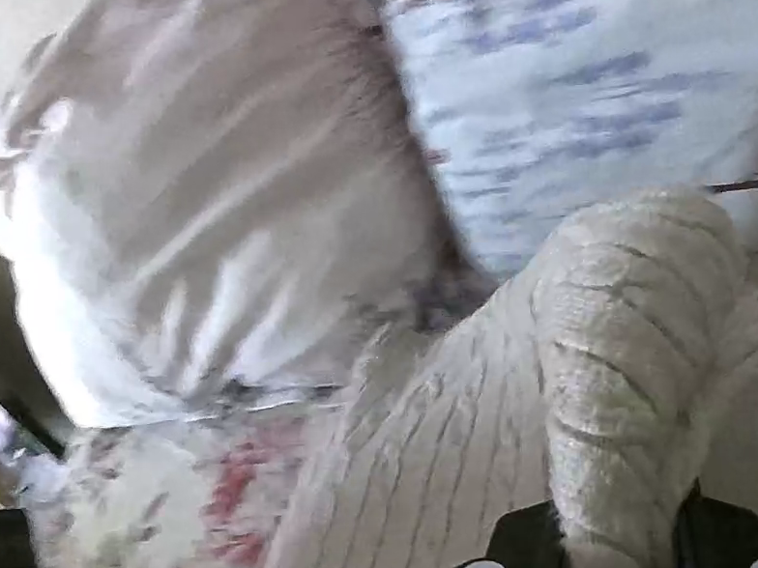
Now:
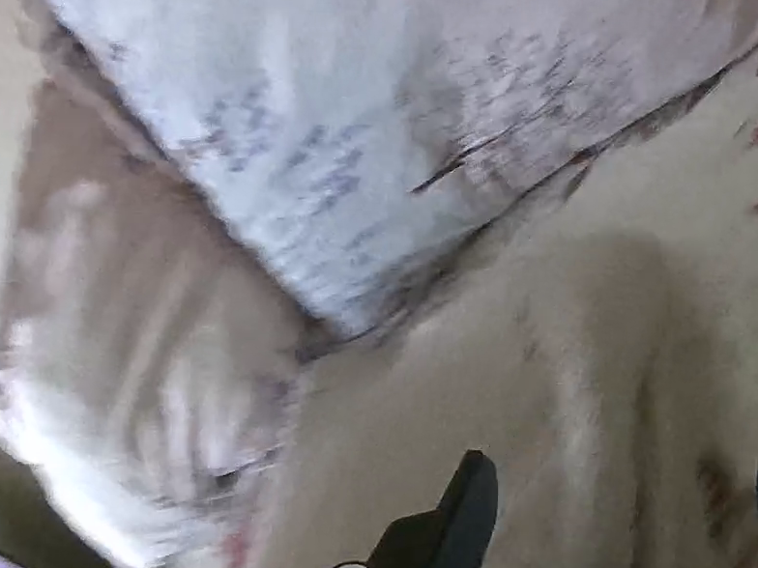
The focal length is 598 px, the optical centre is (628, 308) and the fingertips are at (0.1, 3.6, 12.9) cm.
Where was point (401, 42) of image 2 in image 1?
out of view
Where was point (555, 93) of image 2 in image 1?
out of view
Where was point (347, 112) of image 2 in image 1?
[699, 58]
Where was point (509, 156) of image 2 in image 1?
out of view
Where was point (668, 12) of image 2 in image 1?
out of view
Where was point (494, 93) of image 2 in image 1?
out of view
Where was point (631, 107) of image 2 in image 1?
out of view
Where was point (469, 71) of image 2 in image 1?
out of view
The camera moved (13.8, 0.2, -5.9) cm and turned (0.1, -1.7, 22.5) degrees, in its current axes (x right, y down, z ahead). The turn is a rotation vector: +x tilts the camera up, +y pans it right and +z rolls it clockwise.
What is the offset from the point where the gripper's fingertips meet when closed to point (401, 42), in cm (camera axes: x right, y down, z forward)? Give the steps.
In image 1: out of view, so can't triangulate
Estimated depth ≈ 25.2 cm
Right of the camera ≈ -10.9 cm
Down from the camera ≈ -12.8 cm
Offset = (right, down, depth) − fingertips = (-10.9, -12.8, 25.2) − (0.1, 3.6, 12.9) = (-11.0, -16.4, 12.3) cm
Would the fingertips close on that exact spot? no
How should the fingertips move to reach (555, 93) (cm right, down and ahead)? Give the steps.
In image 1: out of view, so can't triangulate
Estimated depth ≈ 28.2 cm
Right of the camera ≈ -3.6 cm
Down from the camera ≈ -10.7 cm
Offset = (right, down, depth) − fingertips = (-3.6, -10.7, 28.2) − (0.1, 3.6, 12.9) = (-3.7, -14.3, 15.3) cm
Would the fingertips close on that exact spot? no
